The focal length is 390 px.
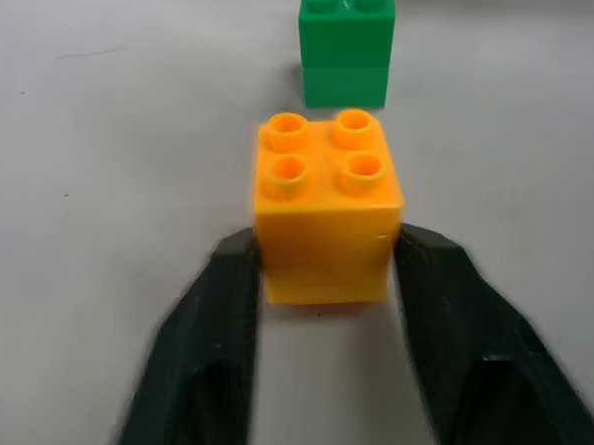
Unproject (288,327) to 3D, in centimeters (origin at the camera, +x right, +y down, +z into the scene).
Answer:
(-0.2, 2.6, 9.9)

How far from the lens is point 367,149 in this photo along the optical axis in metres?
0.10

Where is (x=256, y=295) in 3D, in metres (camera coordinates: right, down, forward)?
(-0.009, 0.016, 0.087)

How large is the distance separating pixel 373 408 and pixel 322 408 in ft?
0.04

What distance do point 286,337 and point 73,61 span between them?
0.567 feet

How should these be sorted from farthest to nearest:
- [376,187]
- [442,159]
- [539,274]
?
[442,159], [539,274], [376,187]

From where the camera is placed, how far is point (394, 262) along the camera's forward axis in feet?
0.32

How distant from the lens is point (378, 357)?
0.10 metres

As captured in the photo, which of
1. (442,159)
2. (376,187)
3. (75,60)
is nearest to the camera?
(376,187)

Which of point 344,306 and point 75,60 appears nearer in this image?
point 344,306

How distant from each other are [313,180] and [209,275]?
0.03m

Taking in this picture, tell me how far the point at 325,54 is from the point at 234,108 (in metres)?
0.04

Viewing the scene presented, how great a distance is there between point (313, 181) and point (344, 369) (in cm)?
4.6

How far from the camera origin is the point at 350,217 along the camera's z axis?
3.39 inches

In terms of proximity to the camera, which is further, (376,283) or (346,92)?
(346,92)

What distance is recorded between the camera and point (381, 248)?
0.306ft

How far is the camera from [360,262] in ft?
0.32

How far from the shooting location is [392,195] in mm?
86

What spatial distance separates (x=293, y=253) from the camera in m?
0.09

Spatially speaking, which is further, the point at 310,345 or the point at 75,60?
the point at 75,60

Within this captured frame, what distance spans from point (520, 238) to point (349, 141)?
0.06 meters

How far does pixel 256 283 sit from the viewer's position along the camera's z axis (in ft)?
0.29

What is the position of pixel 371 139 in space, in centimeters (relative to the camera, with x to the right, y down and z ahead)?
(1.9, -2.1, 9.9)
